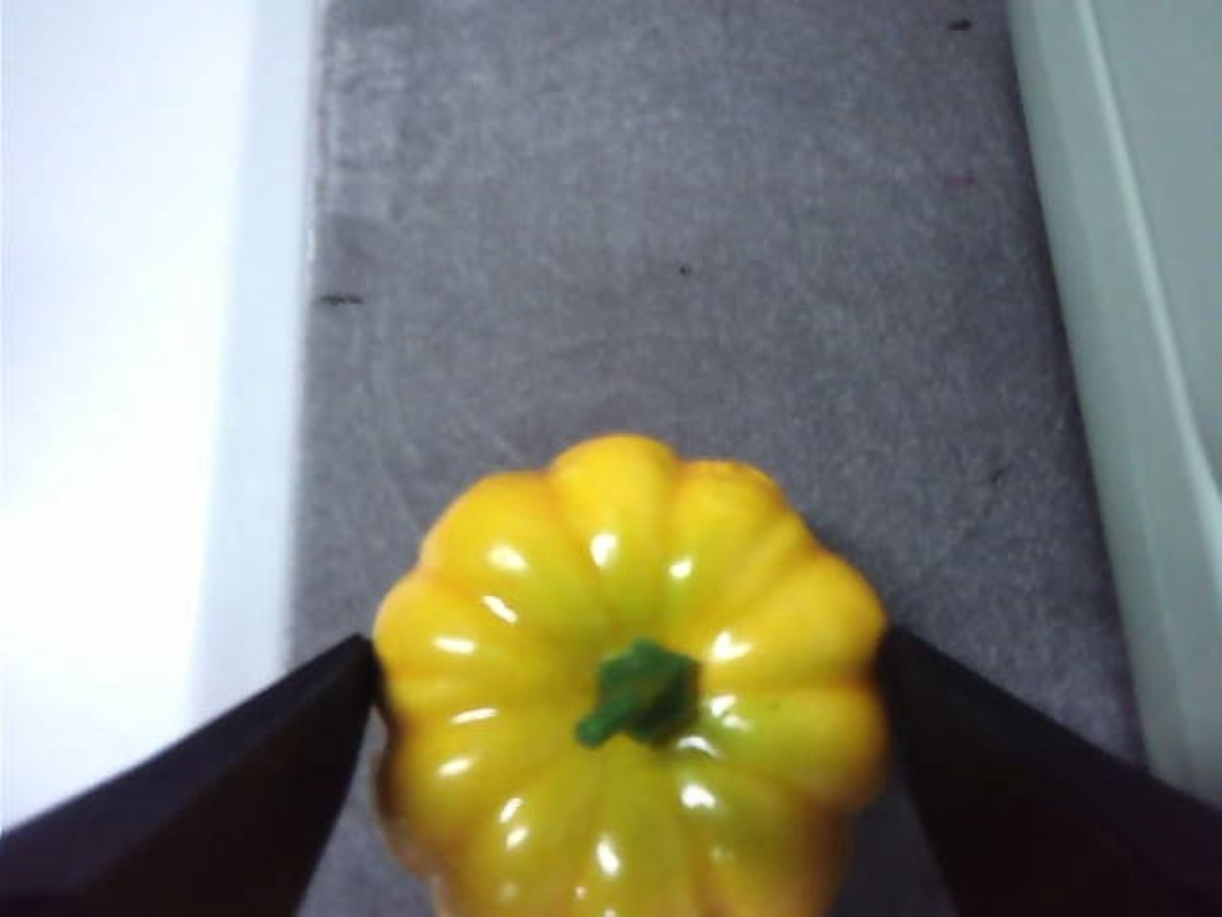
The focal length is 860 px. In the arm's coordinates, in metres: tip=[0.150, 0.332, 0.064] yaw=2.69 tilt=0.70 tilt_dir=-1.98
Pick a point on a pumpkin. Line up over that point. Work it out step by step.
Pumpkin: pixel (634, 747)
Where the gripper would land: (633, 662)
Error right in the image ~ 0.001 m
Error up in the image ~ -0.011 m
Image right, in the arm's axes = (cos(yaw), sin(yaw)) = (cos(2.69), sin(2.69)) = (-0.900, 0.436)
Image up, in the arm's axes = (-sin(yaw), cos(yaw)) = (-0.436, -0.900)
Move = error right * image right + error up * image up = 0.001 * (-0.900, 0.436) + (-0.011) * (-0.436, -0.900) = (0.004, 0.010) m
Goal = tip + move = (0.150, 0.332) + (0.004, 0.010) = (0.154, 0.342) m
Length of the move = sqrt(0.004**2 + 0.010**2) = 0.011 m
Lined up already (within 0.02 m)? 0.011 < 0.02, so yes
